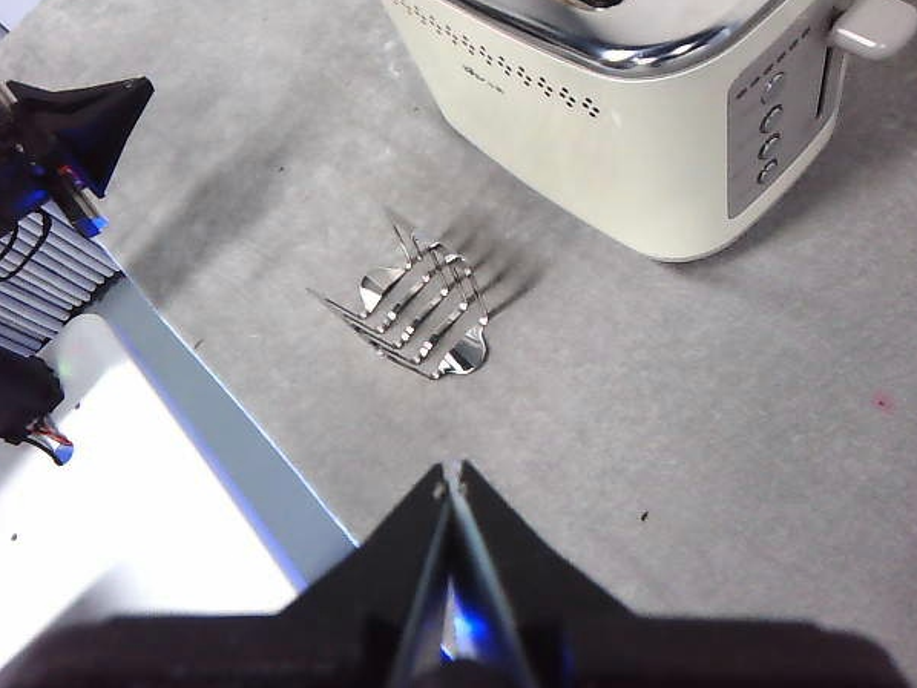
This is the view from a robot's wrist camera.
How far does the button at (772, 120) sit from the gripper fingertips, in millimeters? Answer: roughly 278 mm
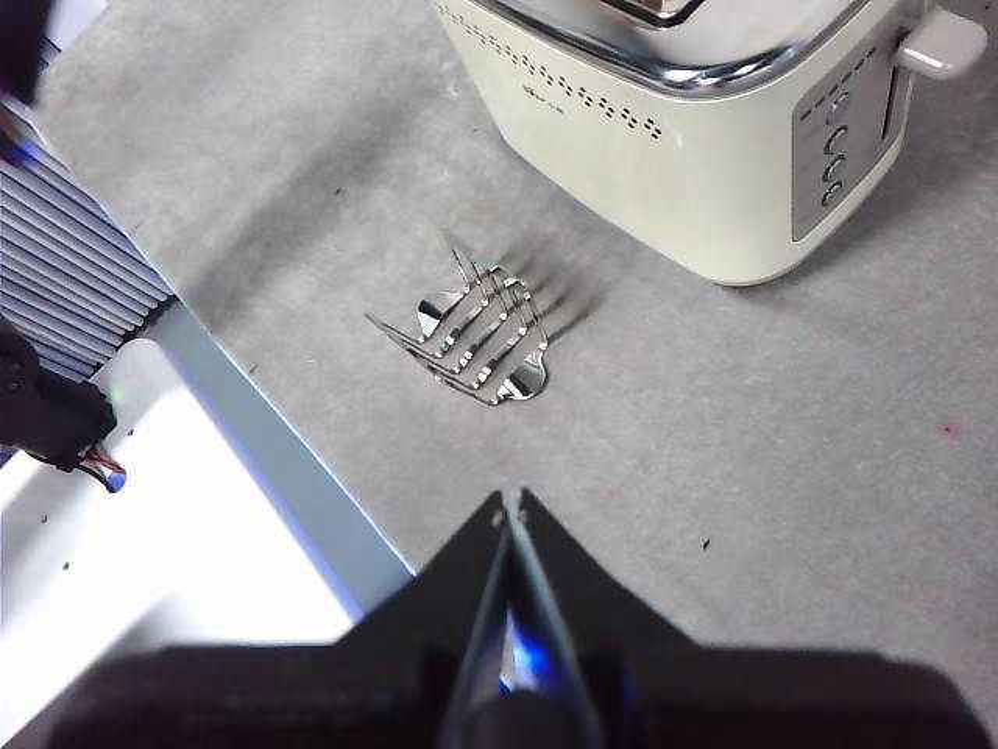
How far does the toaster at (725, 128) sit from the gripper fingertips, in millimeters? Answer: roughly 223 mm
